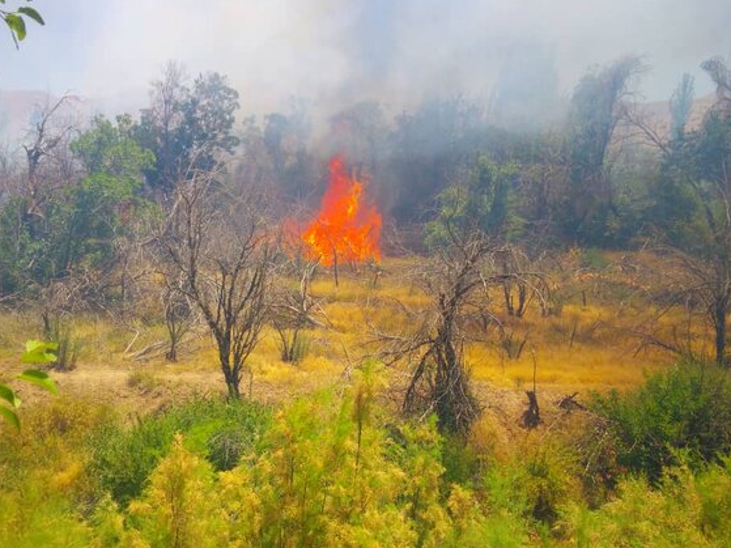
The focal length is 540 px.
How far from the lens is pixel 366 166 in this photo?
137 ft

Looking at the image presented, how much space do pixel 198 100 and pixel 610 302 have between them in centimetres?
2849

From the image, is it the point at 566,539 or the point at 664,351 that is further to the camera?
the point at 664,351

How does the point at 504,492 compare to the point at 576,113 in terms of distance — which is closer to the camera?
the point at 504,492

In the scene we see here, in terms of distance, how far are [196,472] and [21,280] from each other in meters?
16.9

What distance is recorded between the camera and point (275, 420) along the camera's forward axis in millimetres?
3400

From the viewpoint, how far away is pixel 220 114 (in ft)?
122

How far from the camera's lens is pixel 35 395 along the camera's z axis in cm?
926

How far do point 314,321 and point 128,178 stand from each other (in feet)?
35.6

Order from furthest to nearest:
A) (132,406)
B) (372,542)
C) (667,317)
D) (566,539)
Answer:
(667,317) → (132,406) → (566,539) → (372,542)

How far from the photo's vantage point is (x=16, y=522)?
140 inches

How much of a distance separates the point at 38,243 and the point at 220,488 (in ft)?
58.2

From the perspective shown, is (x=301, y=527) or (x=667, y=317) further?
(x=667, y=317)

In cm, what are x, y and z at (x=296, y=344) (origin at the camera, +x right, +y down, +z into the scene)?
(-166, 169, 1291)

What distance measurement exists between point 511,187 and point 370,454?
28.5 m

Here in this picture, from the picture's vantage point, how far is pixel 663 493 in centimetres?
545

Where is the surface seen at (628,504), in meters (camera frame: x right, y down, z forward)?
(2.33, 2.04, 4.77)

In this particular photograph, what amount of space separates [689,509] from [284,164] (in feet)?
136

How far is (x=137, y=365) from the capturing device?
11836mm

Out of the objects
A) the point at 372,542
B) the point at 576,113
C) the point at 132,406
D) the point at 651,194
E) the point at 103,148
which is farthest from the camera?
the point at 576,113

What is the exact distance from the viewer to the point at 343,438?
3.22 m

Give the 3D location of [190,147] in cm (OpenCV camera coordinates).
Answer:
(-1102, -796, 3427)

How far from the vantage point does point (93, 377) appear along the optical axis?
10.6 meters
